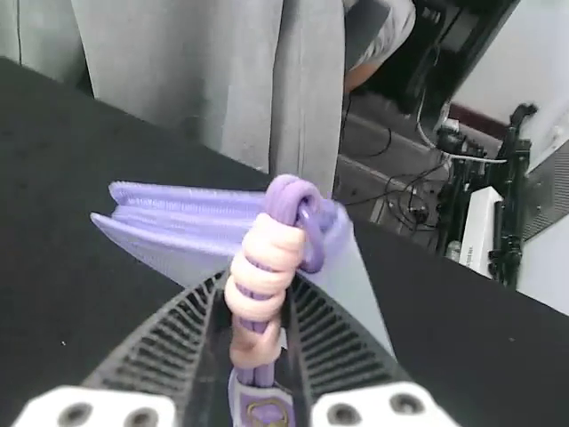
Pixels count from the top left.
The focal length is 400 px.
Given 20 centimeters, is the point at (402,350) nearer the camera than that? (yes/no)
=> no
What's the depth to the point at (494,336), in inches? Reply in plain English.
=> The distance from the camera to the point at (494,336) is 14.1 inches.
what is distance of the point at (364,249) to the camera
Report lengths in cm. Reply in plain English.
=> The point at (364,249) sits 37.7 centimeters from the camera.
